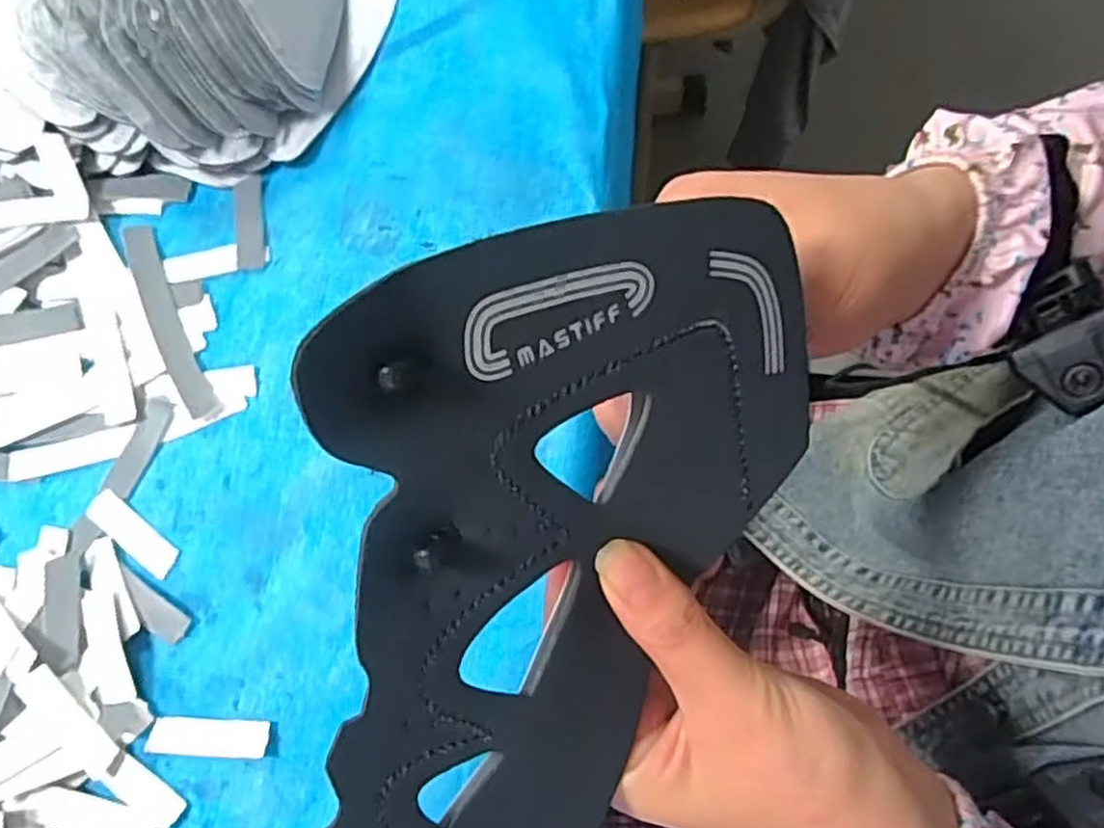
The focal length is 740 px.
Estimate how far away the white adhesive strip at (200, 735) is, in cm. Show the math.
Opposite edges: (148, 734), (271, 740)
Actual size ≈ 4.7 cm
Size in pixels = √((271 - 148)² + (740 - 734)²) = 123 px
Distance from the camera = focal length × actual size / size in pixels = 740 × 4.7 / 123 = 28.3 cm
